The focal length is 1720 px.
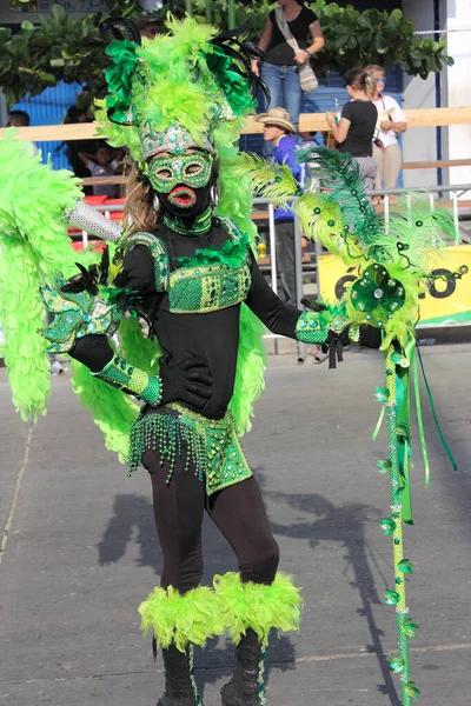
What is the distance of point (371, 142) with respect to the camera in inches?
582

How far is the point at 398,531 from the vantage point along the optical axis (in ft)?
17.3

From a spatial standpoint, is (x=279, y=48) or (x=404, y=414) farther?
(x=279, y=48)

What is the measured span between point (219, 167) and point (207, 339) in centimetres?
68

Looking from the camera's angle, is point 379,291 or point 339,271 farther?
point 339,271

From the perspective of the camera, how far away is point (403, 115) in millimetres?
15678

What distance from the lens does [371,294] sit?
538 centimetres

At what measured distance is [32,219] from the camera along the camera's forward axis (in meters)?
6.18

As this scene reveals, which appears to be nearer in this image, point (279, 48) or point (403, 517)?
point (403, 517)

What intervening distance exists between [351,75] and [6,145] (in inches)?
347

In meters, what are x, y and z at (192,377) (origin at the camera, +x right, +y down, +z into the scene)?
(-0.13, 0.08, 5.38)

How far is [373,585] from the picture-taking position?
7.39 metres

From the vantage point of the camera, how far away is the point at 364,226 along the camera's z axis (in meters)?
5.50

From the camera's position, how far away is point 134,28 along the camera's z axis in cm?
555

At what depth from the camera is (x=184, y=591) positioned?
18.0 feet

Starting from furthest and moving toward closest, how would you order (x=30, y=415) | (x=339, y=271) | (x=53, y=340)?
(x=339, y=271)
(x=30, y=415)
(x=53, y=340)

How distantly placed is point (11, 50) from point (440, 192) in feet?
13.8

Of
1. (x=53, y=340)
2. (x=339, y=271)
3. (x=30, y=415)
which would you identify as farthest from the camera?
(x=339, y=271)

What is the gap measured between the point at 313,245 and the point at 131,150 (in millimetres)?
10927

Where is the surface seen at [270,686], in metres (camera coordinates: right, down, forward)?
(0.12, 1.19, 6.14)

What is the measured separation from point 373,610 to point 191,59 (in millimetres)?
2614

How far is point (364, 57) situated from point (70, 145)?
124 inches

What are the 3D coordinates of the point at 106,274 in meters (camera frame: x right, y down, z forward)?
(-0.40, -0.24, 5.33)
